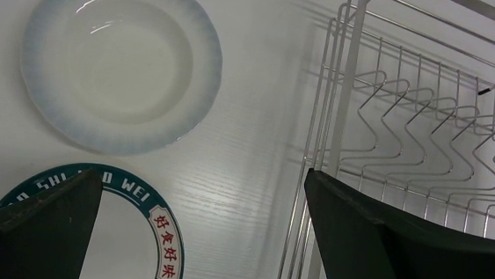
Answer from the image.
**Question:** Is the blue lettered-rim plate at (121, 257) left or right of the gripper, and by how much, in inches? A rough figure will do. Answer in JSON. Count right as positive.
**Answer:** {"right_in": -3}

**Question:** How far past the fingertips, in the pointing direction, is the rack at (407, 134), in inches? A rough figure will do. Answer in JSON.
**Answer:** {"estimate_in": 7}

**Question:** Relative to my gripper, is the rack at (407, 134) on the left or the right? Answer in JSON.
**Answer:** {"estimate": "right"}

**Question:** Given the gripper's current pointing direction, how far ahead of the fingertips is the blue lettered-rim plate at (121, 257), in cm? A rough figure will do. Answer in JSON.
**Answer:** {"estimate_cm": 4}

